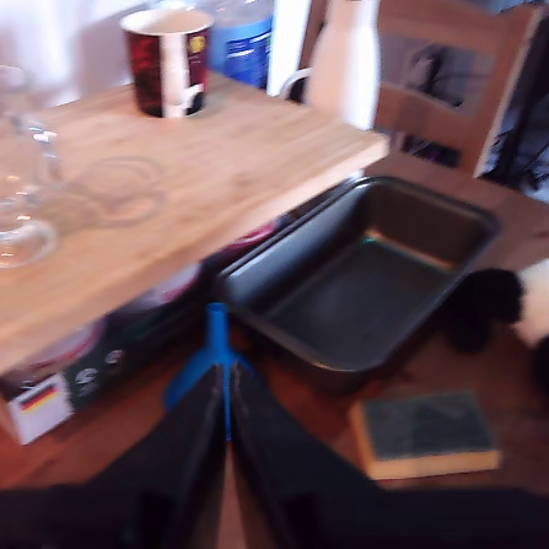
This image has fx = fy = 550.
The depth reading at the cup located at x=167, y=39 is 47.5 centimetres.
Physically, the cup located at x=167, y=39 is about 10.5 centimetres in length.
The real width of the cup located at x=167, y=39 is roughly 7.0 centimetres.
